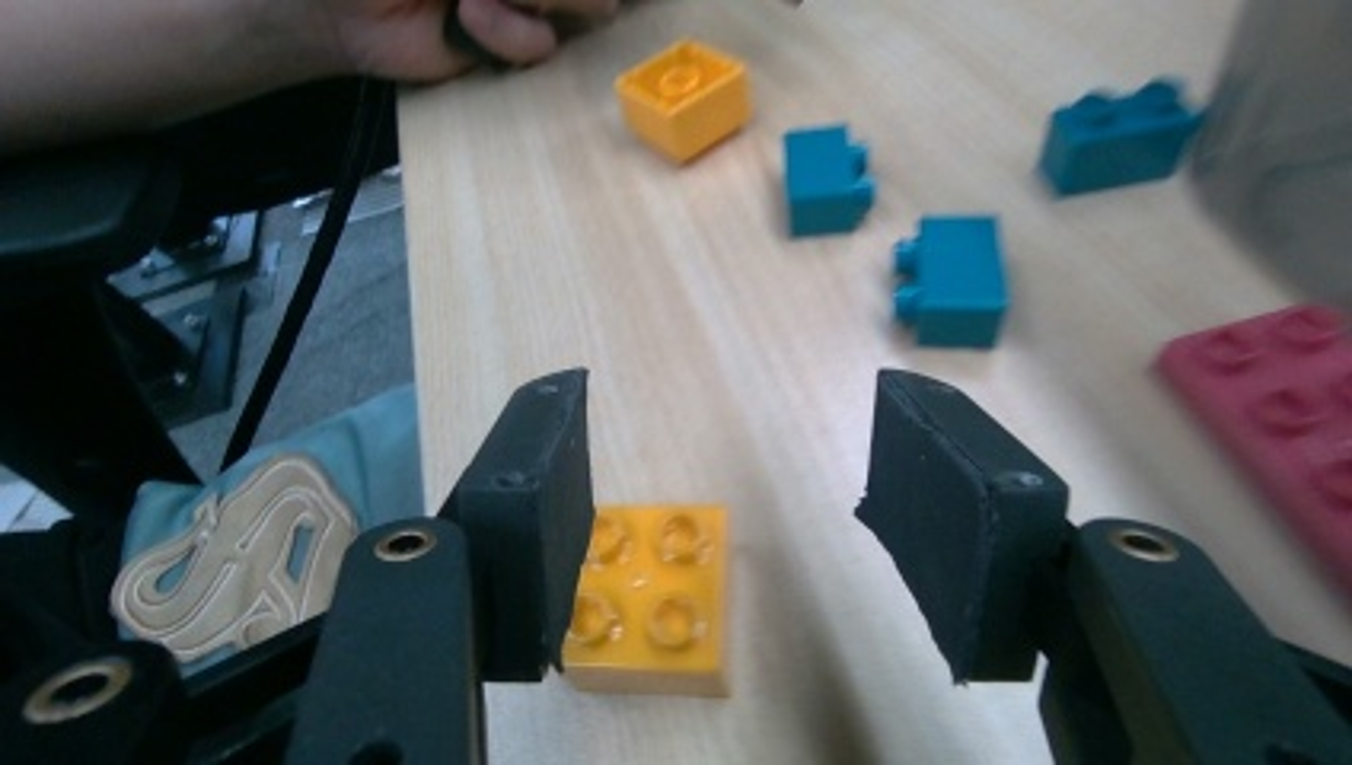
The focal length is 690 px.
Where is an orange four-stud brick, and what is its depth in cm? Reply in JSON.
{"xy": [648, 600], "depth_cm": 12.5}
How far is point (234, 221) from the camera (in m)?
1.43
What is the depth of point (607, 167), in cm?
24.0
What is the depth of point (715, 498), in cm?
15.7
